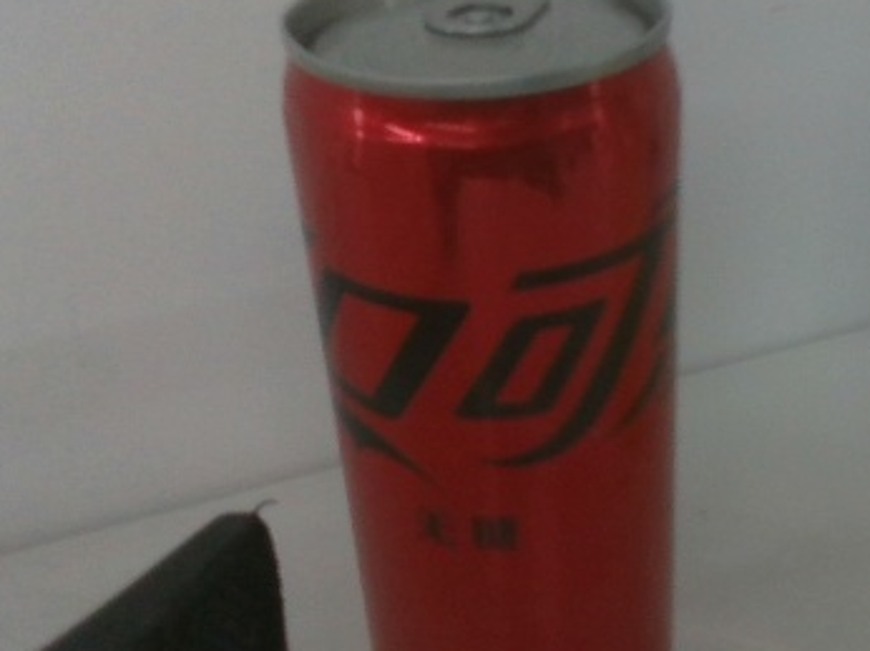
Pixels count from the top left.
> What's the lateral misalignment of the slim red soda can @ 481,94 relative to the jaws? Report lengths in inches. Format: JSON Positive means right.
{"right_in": -0.7}
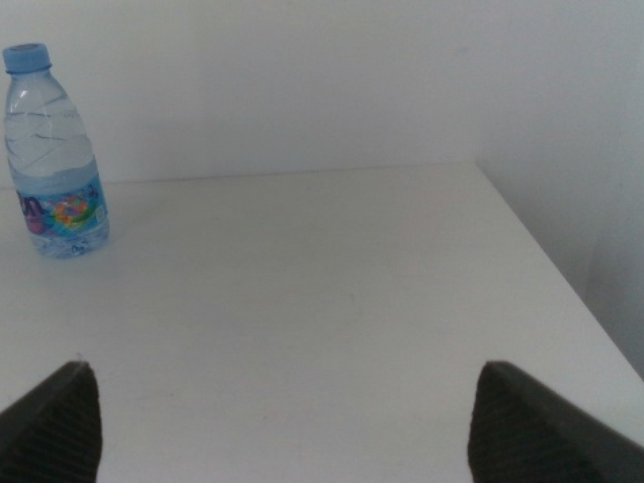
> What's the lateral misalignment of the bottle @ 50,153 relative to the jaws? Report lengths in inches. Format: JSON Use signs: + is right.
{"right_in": -6.5}
